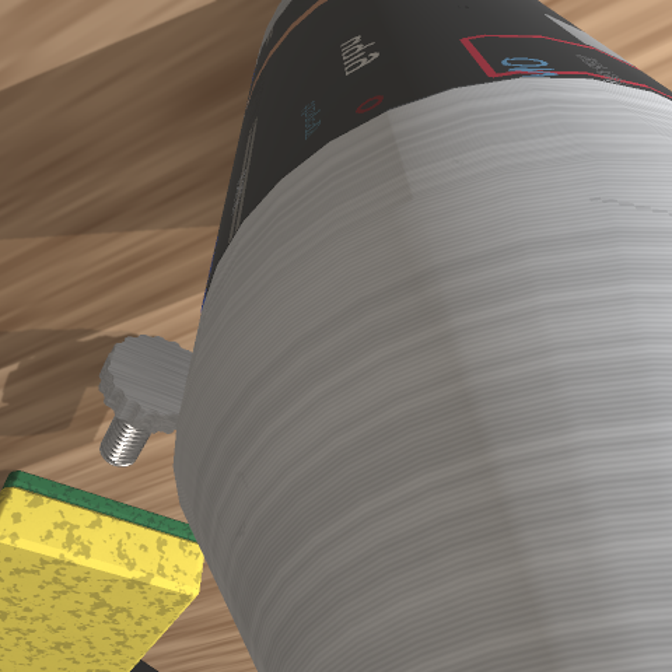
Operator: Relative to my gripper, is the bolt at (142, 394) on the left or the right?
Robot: Left!
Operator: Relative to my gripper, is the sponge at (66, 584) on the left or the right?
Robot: Left!
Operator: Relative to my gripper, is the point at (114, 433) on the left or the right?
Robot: Left!
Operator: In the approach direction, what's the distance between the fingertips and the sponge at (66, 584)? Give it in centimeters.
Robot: 2.8cm along the approach axis.
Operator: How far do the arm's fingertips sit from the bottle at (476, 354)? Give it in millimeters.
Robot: The gap is 103mm.
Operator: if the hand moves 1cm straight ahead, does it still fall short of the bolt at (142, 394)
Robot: yes
